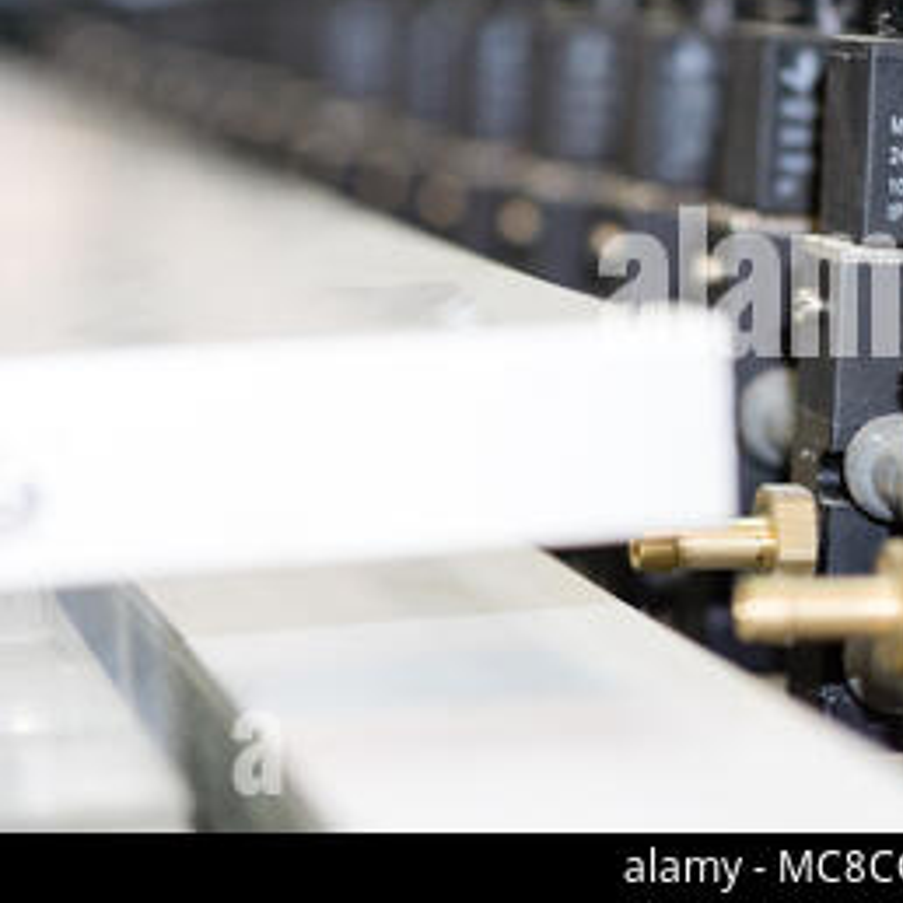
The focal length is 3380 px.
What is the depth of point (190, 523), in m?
0.360
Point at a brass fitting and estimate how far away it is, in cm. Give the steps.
Pixel: (743, 540)
Endpoints: (631, 565), (817, 523)
Size in the image = √((817 - 631)² + (565 - 523)²) = 191 px
True size ≈ 2.5 cm
Depth = focal length × true size / size in the image = 3380 × 2.5 / 191 = 44.2 cm
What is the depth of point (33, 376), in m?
0.359
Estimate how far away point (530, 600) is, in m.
0.426
